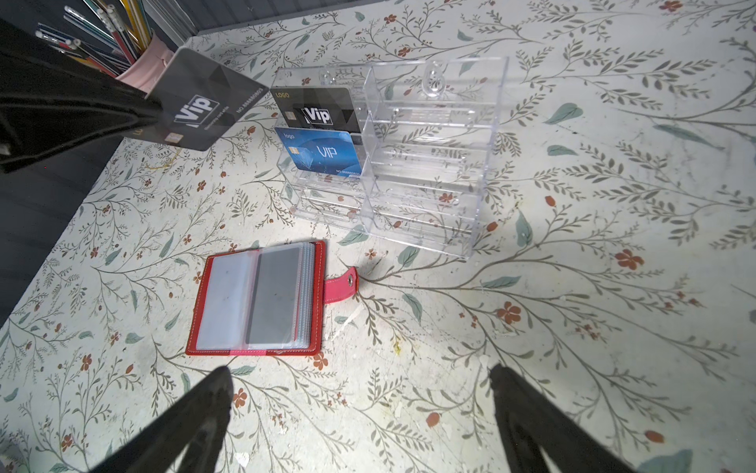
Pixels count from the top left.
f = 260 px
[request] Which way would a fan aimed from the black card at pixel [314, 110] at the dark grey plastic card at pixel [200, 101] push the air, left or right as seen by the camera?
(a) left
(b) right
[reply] (a)
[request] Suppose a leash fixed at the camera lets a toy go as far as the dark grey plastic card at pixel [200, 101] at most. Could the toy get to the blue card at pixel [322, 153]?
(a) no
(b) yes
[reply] (a)
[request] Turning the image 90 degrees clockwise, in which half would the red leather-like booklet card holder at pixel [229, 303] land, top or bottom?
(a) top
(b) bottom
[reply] (a)
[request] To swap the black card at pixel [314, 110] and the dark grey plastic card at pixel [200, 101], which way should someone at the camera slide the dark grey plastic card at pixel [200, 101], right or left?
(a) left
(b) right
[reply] (b)
